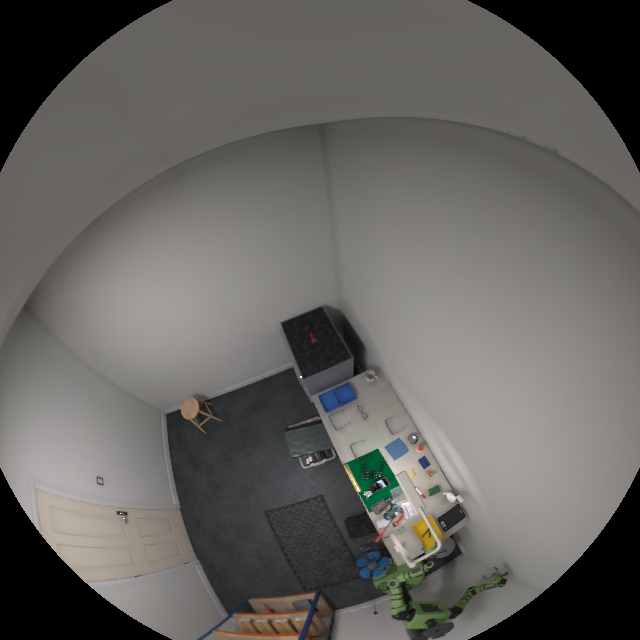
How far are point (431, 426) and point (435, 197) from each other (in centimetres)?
142.0

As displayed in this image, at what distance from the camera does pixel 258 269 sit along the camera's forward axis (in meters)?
1.634

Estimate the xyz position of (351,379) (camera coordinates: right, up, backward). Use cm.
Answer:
(28.3, -53.5, -184.4)

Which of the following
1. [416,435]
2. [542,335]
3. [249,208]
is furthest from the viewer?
[416,435]

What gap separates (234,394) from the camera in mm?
2656

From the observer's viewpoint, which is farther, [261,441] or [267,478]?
[261,441]

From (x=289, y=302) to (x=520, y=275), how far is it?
1.836 meters

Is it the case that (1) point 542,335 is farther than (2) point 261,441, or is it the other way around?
(2) point 261,441

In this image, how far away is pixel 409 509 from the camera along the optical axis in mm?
1031

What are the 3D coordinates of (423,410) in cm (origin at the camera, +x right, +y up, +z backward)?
(74.3, -64.9, -130.4)

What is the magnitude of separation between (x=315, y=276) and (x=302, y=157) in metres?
1.055

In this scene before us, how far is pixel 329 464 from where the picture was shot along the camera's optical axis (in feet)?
6.488

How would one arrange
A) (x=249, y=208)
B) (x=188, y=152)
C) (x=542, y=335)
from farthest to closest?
1. (x=249, y=208)
2. (x=188, y=152)
3. (x=542, y=335)

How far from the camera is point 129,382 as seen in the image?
5.857 feet

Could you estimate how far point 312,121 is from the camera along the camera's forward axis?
27.11 inches

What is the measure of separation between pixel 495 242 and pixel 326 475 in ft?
8.074

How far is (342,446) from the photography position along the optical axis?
4.845 feet

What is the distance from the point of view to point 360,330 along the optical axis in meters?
2.041

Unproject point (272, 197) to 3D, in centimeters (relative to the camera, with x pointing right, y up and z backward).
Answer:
(-32.6, 84.0, -126.5)

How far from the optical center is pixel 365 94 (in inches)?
7.02

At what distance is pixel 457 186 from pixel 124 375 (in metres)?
3.183

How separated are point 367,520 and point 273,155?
318.5 centimetres

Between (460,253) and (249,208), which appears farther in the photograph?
(249,208)
